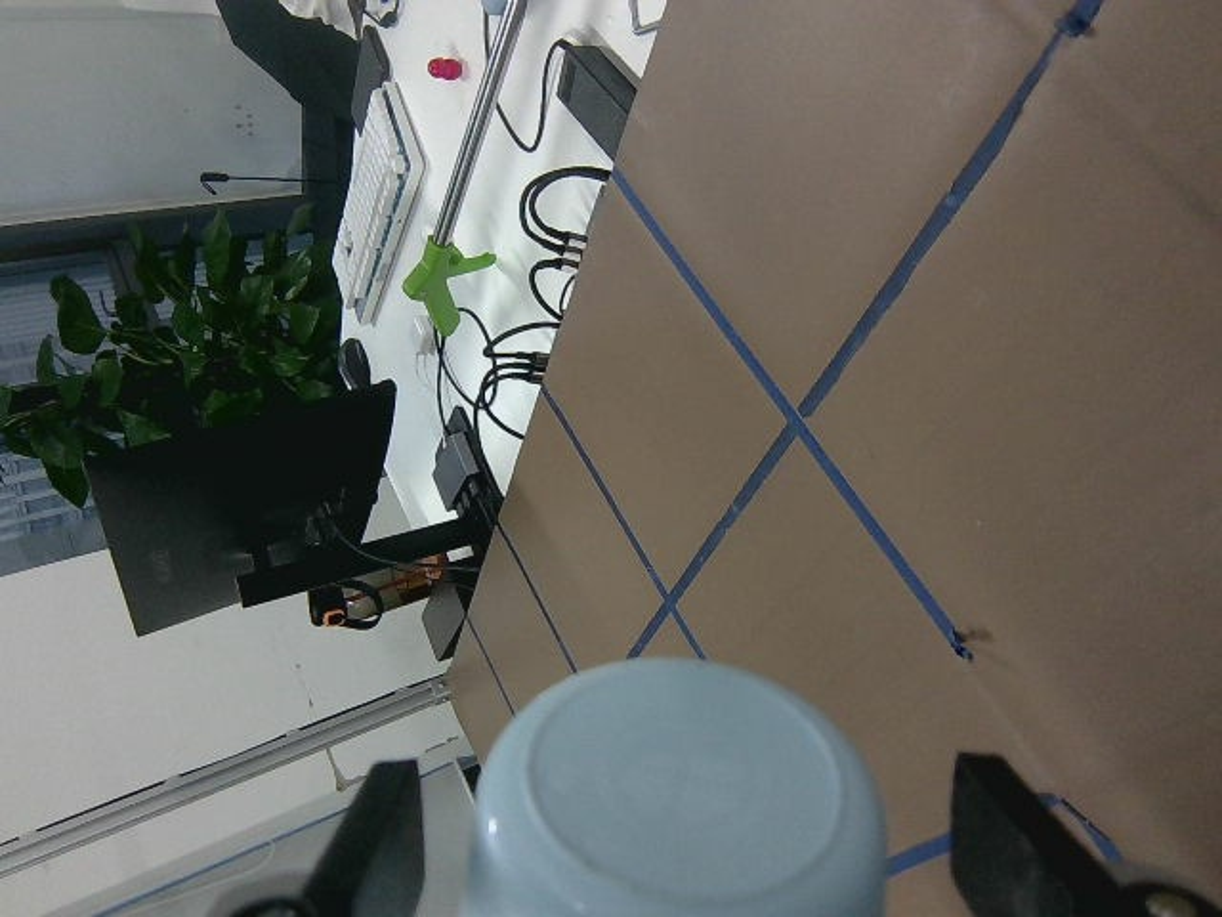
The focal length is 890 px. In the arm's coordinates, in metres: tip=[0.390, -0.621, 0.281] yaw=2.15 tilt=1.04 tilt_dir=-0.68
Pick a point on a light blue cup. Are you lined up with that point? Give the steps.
Light blue cup: at (659, 788)
Where the gripper would land if it went straight down: right of the picture
Error right in the picture ≈ 0.025 m, ignoring height (the point only appears left of the landing spot because of the viewpoint)
Error up in the picture ≈ 0.027 m
Picture right, in the arm's axes = (cos(yaw), sin(yaw)) = (cos(2.15), sin(2.15)) = (-0.547, 0.837)
Picture up, in the arm's axes = (-sin(yaw), cos(yaw)) = (-0.837, -0.547)
Move = error right × picture right + error up × picture up = 0.025 × (-0.547, 0.837) + 0.027 × (-0.837, -0.547) = (-0.036, 0.006) m
Goal = tip + move = (0.390, -0.621) + (-0.036, 0.006) = (0.354, -0.615) m
Distance to move = √((-0.036)² + 0.006²) = 0.036 m
Lined up (within 0.02 m)? 0.036 ≥ 0.02, so no
